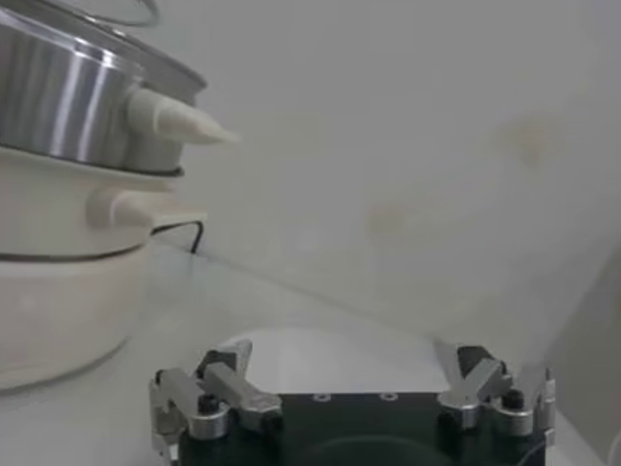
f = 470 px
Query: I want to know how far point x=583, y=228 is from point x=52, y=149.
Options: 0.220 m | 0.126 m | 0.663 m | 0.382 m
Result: 0.663 m
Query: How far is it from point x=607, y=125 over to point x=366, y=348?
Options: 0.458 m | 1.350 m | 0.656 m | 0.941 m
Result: 0.458 m
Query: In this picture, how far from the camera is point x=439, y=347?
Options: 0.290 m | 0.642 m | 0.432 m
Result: 0.642 m
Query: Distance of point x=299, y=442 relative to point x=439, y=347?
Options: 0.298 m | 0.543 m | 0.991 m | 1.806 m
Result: 0.543 m
